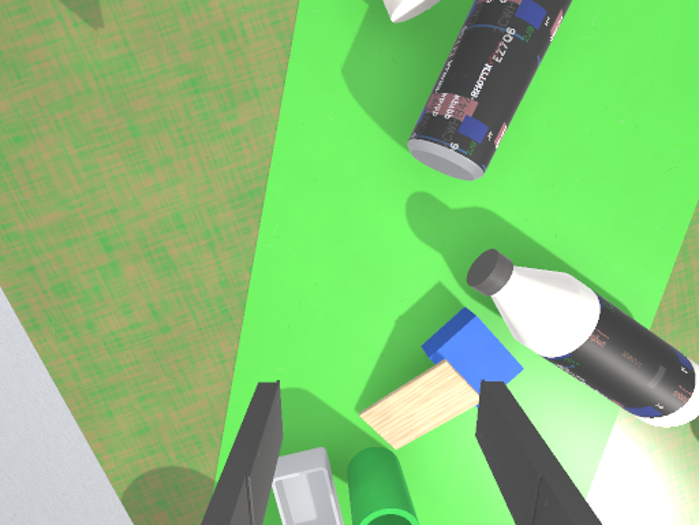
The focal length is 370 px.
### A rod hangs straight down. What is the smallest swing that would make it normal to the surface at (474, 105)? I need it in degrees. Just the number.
12

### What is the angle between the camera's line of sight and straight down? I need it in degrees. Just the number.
12

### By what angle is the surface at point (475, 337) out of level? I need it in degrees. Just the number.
0

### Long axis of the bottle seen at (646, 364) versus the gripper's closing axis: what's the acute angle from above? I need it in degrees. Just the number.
33

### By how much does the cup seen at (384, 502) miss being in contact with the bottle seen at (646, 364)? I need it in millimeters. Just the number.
135

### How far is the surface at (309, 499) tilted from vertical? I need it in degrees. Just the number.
90

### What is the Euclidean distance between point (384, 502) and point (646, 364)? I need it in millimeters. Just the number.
198

